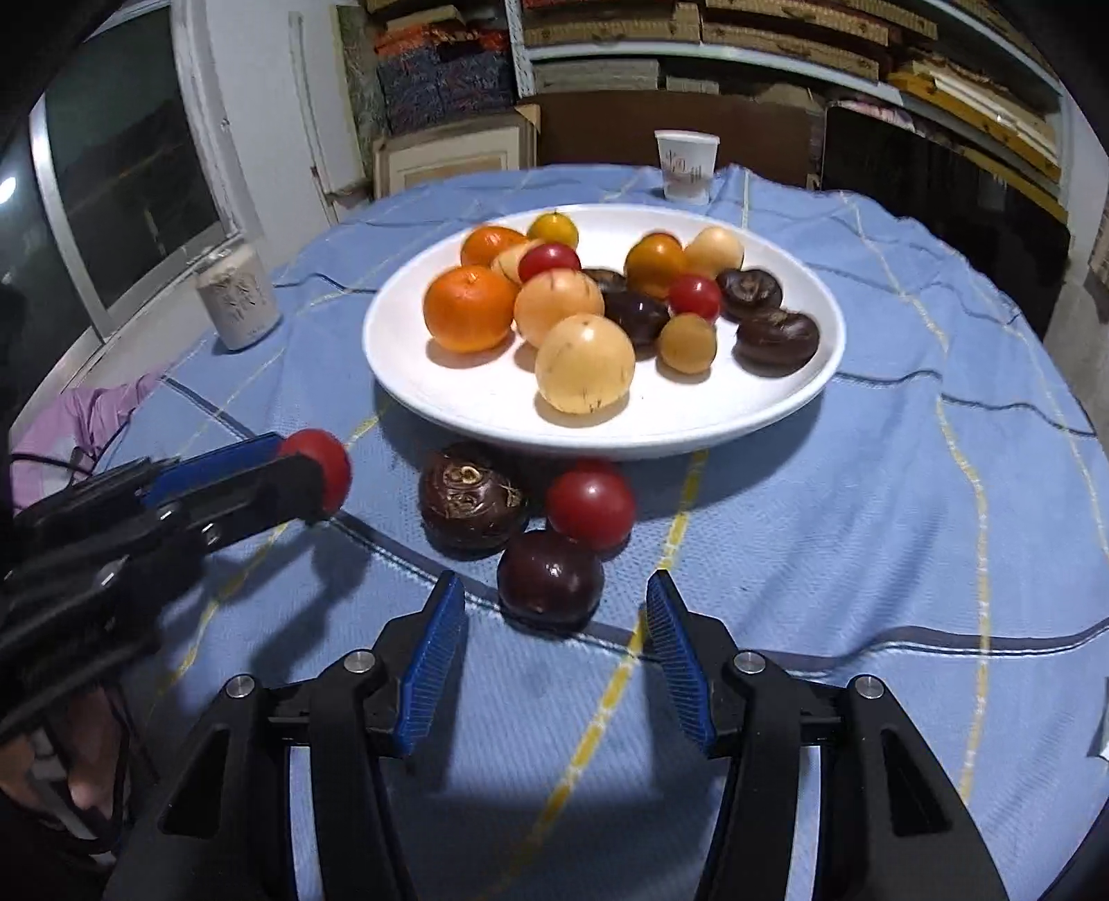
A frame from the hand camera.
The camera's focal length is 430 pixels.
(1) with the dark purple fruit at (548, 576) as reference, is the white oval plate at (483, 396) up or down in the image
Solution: Up
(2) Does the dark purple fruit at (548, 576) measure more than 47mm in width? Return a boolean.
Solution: False
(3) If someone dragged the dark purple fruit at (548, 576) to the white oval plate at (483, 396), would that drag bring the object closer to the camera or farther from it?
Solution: Farther
